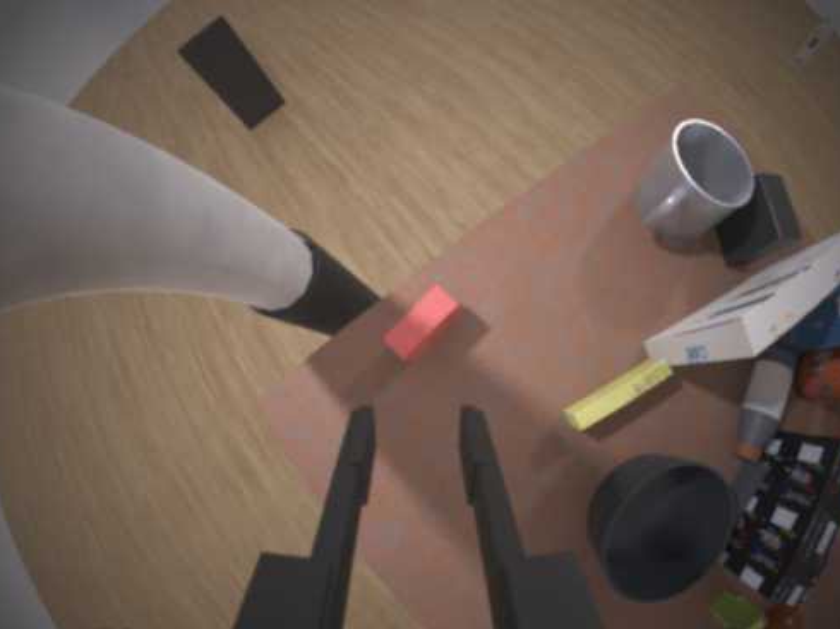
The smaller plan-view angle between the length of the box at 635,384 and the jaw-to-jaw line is 26 degrees.
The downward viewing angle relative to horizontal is 77 degrees.
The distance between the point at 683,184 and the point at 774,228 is 9.7 centimeters.
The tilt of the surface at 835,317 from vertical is 0 degrees.
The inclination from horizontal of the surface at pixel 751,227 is 90 degrees.
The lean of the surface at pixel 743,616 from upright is 0 degrees.
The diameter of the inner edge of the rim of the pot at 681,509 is 11.9 centimeters.
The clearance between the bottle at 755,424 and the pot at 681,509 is 4.3 centimeters.
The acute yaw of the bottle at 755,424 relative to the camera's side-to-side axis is 63 degrees.
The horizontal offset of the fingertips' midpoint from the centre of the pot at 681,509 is 21.4 centimeters.
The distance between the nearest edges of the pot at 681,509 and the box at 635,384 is 5.3 centimeters.
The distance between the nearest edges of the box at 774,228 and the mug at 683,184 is 0.9 centimeters.
